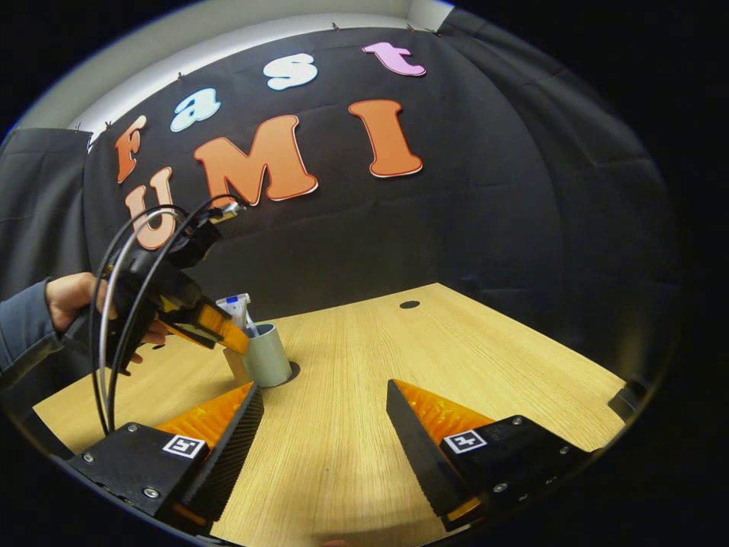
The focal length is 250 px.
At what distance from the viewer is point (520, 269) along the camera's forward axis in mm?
712

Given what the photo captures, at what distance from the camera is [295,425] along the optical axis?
0.219 metres

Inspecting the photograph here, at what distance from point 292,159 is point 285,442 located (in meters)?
0.732

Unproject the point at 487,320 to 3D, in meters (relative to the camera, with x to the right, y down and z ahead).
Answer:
(0.236, 0.096, 0.409)

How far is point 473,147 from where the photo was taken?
0.602 m

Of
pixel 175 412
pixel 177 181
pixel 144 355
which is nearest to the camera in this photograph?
pixel 175 412

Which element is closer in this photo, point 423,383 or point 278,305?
point 423,383

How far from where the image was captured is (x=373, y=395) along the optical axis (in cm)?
26.8

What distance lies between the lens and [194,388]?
30.8 cm

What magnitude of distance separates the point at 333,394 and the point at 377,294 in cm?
47.7

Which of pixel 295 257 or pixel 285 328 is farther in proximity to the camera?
pixel 295 257

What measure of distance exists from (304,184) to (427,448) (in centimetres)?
70.2

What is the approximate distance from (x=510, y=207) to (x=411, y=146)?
37.0 cm

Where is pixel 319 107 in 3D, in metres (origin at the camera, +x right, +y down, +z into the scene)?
(-0.105, -0.576, 0.570)

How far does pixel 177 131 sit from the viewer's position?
0.551m

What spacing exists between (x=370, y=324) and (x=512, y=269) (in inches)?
21.33

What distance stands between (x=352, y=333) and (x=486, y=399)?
1.083ft

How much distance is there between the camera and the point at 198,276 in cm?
70.9

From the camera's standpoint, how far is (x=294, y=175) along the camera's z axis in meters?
0.630

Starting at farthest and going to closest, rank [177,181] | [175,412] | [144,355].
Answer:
[177,181]
[144,355]
[175,412]

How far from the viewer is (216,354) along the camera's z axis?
47.2 cm

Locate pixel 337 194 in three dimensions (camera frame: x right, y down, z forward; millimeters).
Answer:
(-69, -251, 651)
